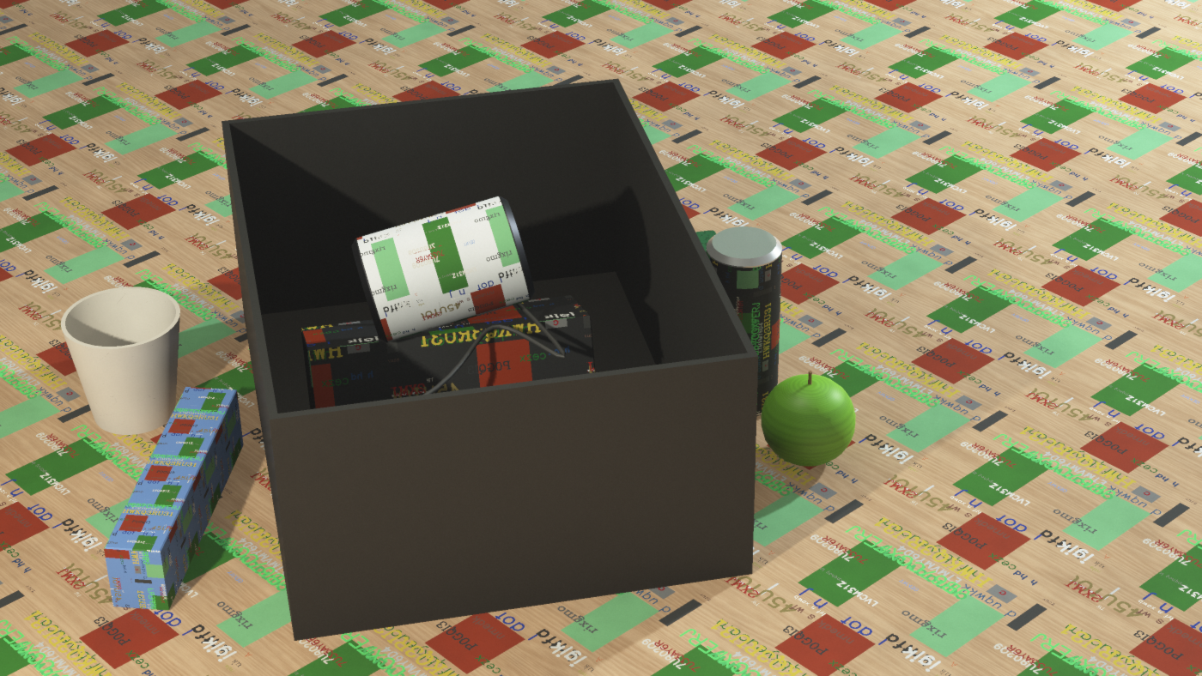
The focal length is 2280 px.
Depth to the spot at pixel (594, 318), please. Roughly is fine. 1.8 meters
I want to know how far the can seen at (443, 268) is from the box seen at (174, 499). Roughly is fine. 0.2 meters
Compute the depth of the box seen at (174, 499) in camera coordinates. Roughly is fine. 1.5 meters
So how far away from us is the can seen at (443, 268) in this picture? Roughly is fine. 1.5 meters
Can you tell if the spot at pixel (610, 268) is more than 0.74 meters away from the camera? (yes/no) Yes
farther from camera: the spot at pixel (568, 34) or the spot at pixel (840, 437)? The spot at pixel (568, 34)
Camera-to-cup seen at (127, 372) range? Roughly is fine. 1.6 meters
